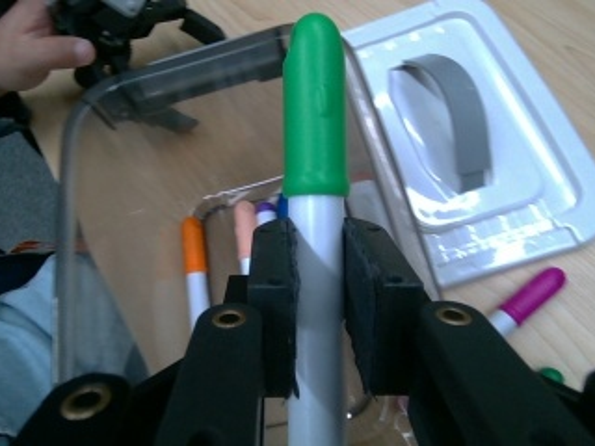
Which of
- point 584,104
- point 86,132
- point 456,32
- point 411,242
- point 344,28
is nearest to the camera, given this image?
point 411,242

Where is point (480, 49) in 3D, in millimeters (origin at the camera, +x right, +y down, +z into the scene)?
(151, -144, 338)

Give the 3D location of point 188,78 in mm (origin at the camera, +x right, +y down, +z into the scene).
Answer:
(-63, -83, 230)

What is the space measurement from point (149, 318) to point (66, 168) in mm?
141

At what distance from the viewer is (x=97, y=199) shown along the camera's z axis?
226 millimetres

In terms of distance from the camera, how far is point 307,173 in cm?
9.7

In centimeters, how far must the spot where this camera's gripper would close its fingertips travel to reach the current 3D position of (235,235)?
21.3

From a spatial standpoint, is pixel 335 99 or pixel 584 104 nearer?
pixel 335 99

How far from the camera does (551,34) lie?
0.34m

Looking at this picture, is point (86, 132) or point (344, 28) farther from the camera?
point (344, 28)

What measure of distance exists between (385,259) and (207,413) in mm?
47

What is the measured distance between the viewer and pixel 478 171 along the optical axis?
28.7 cm

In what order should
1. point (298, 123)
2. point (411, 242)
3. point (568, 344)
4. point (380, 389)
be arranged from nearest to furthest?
point (380, 389) < point (298, 123) < point (411, 242) < point (568, 344)

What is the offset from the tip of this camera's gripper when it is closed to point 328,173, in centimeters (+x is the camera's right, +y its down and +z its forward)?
(0.3, -1.8, -1.6)

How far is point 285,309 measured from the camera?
75mm

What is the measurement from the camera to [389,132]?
320mm

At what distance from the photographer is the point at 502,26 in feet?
1.11

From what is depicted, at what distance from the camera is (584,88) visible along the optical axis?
1.052ft

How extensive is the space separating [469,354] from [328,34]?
8.4 cm

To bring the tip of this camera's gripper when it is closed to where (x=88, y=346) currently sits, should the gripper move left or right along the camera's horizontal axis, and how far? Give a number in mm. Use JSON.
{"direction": "left", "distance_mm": 103}

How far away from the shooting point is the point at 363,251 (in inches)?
3.44

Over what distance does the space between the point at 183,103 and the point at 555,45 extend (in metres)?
0.30

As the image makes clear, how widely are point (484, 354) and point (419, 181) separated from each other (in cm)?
25.3

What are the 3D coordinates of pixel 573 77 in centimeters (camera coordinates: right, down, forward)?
(21.8, -11.5, 32.5)

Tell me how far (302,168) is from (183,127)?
295mm

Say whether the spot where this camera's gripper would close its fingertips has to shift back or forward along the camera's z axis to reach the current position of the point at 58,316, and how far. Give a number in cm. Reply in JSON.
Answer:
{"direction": "forward", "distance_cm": 6.5}

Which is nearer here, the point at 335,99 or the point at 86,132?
the point at 335,99
